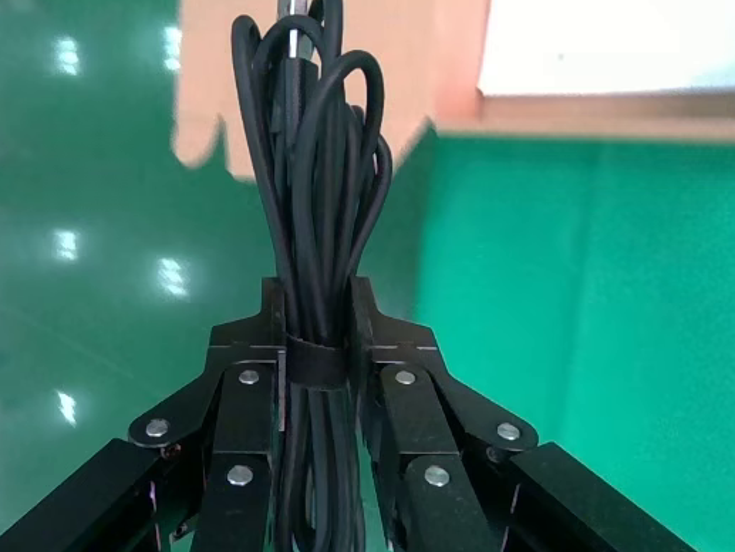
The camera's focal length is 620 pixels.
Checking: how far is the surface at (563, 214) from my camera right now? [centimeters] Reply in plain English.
The surface at (563, 214) is at a depth of 35.0 cm.

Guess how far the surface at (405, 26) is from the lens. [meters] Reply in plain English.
The surface at (405, 26) lies at roughly 0.362 m from the camera.

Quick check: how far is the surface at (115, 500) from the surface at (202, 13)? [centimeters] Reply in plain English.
Going straight from the surface at (115, 500) to the surface at (202, 13) covers 45.2 cm.

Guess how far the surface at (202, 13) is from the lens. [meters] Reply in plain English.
In this image, the depth of the surface at (202, 13) is roughly 0.464 m.

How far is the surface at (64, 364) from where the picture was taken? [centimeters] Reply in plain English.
The surface at (64, 364) lies at roughly 66.9 cm from the camera.

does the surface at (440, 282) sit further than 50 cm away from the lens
No.

